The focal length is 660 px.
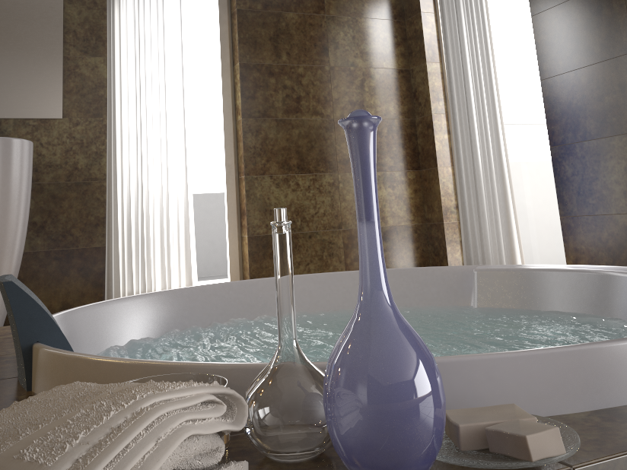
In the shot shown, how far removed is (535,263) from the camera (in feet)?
14.3

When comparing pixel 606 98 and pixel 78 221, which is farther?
pixel 78 221

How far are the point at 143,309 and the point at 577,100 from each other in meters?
2.30

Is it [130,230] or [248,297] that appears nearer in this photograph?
[248,297]

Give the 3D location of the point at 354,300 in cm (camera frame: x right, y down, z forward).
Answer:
(16, 24, 264)

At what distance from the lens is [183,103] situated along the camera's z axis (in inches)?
150

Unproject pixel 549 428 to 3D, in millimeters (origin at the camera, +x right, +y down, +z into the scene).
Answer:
(256, 204, 788)

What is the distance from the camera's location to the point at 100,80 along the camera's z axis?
12.0 ft

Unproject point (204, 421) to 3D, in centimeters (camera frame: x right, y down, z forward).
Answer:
(-11, 18, 69)

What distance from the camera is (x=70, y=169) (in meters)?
3.60

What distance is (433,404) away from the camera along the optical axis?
0.75m

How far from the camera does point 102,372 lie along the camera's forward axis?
1.14 meters

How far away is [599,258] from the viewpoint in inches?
128

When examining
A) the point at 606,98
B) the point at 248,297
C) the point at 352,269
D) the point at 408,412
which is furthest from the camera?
the point at 352,269

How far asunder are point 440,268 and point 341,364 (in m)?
1.93

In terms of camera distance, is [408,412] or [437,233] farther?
[437,233]

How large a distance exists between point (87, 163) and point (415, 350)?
322 cm

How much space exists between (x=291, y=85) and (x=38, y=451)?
374 centimetres

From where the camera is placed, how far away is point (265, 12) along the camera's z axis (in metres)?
4.08

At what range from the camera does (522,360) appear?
0.98m

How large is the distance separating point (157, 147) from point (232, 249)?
78cm

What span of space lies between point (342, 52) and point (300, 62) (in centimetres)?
32

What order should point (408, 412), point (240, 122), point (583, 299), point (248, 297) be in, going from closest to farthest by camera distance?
point (408, 412), point (583, 299), point (248, 297), point (240, 122)
